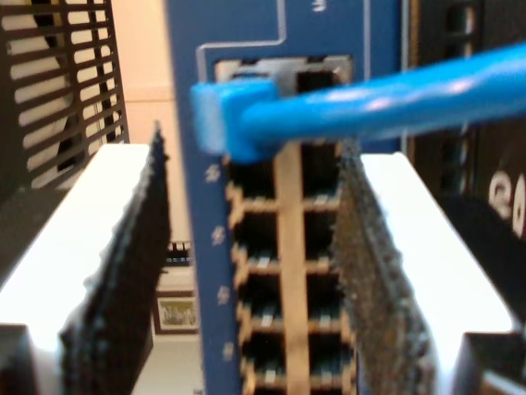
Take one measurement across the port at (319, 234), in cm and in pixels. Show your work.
Real span ≈ 1.1 cm
Edges: (319, 212), (319, 260)
Span in pixels = 260 - 212 = 48 px
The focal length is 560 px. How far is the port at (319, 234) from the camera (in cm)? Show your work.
Distance from the camera = focal length * real span / span in pixels = 560 * 1.1 / 48 = 12.8 cm
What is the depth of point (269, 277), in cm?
13.4
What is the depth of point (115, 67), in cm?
52.3
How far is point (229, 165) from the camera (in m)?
0.122
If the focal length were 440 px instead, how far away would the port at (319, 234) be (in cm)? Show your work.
Distance from the camera = focal length * real span / span in pixels = 440 * 1.1 / 48 = 10.1 cm
